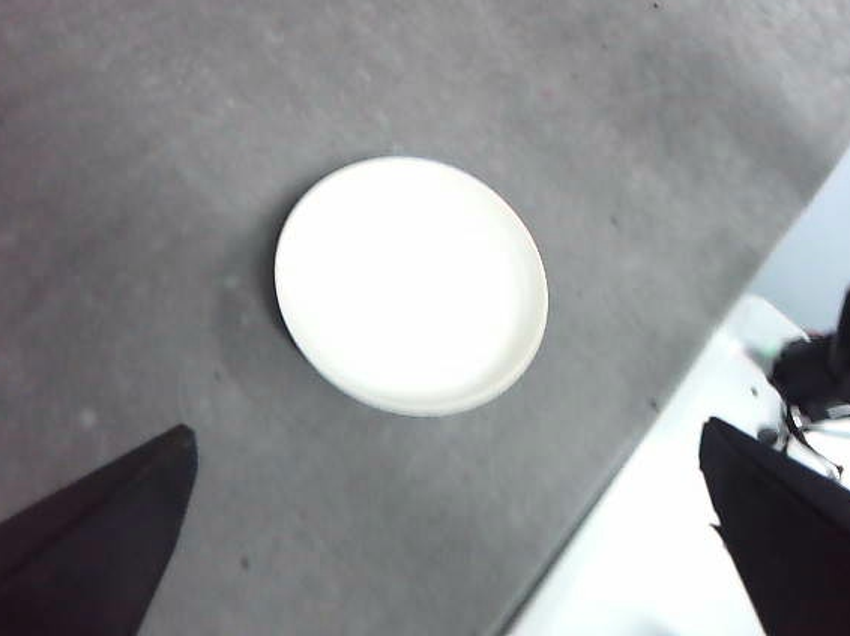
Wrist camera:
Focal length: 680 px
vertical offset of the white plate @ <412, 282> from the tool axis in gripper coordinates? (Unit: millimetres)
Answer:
down: 115
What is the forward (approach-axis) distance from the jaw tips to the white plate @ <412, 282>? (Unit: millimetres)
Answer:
379
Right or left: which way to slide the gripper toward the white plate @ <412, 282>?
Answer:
left
